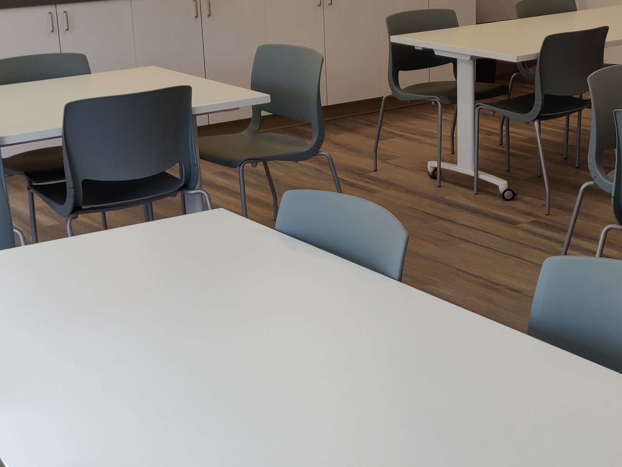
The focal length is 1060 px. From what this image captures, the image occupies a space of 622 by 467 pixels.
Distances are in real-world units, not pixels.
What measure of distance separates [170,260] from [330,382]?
755 millimetres

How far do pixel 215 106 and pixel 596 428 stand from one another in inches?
101

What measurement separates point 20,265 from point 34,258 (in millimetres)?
46

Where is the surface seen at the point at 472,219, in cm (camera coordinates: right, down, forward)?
(75, -7, 486)

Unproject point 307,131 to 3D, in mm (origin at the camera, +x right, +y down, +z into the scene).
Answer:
(-14, -604, 6333)

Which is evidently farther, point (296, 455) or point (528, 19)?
point (528, 19)

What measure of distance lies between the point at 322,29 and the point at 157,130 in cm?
324

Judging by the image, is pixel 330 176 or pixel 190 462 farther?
pixel 330 176

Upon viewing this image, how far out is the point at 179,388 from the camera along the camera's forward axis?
1702 mm

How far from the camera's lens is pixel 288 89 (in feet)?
15.1

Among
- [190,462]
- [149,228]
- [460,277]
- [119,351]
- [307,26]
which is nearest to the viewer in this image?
[190,462]

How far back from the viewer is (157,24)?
6.21 m

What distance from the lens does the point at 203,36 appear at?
637 centimetres

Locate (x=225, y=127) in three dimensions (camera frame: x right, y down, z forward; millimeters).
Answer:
(-520, -654, 6659)

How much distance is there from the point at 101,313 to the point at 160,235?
0.50 m

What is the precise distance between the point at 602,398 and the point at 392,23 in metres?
4.24

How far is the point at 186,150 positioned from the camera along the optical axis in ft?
12.5

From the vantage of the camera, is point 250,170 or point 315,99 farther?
point 250,170

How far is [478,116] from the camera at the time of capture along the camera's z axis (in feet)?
18.4

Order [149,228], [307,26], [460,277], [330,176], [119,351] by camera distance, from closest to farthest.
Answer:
[119,351] → [149,228] → [460,277] → [330,176] → [307,26]

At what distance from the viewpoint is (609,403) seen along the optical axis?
155cm

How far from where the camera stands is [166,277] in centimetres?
223

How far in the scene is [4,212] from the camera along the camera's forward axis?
2840mm
